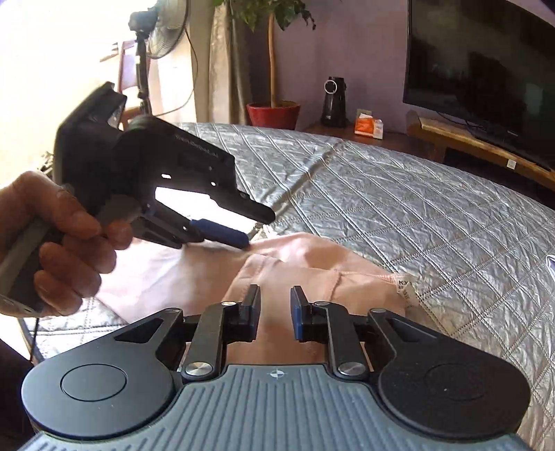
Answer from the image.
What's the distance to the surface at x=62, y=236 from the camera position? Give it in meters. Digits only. 0.113
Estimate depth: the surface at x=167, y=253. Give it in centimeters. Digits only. 26.2
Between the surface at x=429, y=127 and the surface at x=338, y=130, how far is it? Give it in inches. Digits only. 17.1
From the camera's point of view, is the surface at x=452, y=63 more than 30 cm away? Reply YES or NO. YES
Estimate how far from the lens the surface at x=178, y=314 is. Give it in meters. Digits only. 0.084
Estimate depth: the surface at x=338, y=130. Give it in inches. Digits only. 43.6
